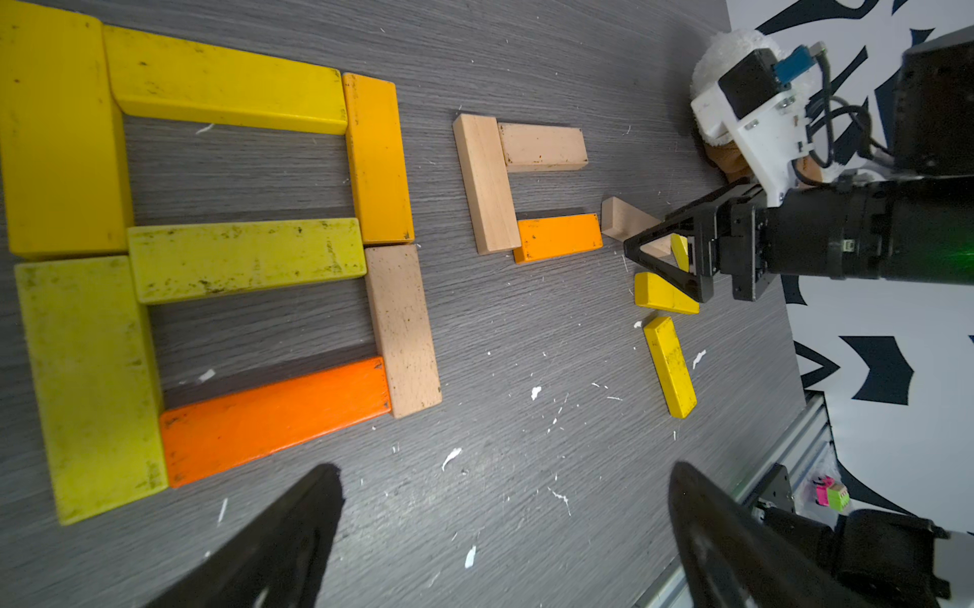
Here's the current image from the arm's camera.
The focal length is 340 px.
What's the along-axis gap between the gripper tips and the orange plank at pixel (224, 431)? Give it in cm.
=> About 4.3 centimeters
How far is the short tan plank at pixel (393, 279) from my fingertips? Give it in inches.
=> About 5.0 inches
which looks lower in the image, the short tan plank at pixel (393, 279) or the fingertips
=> The fingertips
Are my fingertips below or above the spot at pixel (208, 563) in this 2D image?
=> Above
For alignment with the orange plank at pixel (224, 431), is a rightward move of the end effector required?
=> No
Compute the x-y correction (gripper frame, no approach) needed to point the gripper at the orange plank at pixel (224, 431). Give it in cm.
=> 11.7 centimeters to the left, then 2.8 centimeters down
